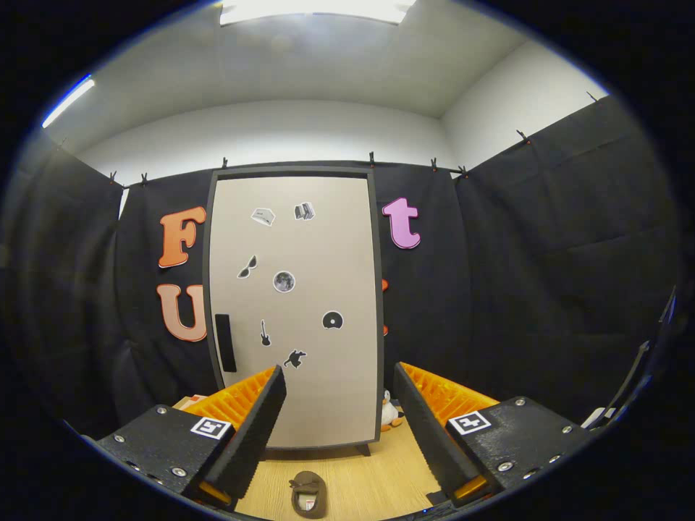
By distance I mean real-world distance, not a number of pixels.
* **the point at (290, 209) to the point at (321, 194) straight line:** 78 mm
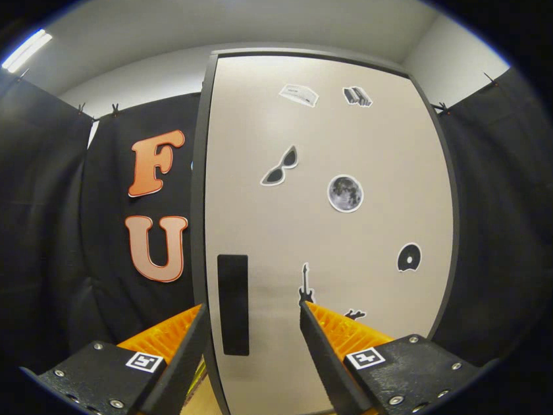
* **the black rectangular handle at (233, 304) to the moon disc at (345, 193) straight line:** 190 mm
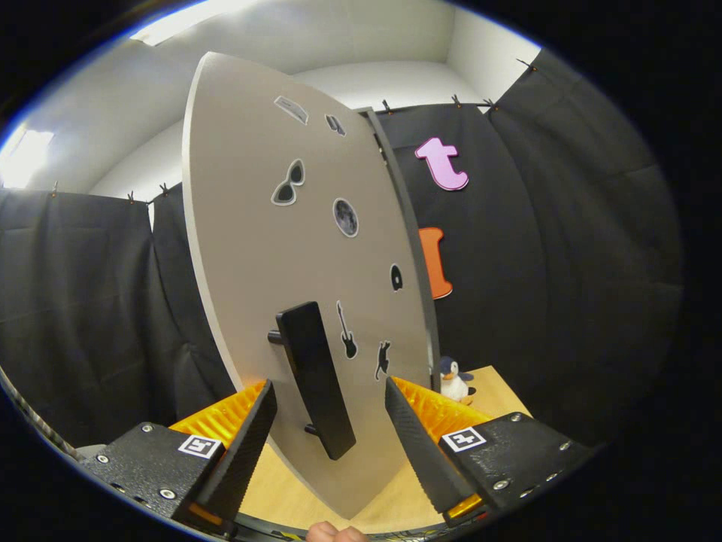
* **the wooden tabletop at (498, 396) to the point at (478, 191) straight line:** 831 mm
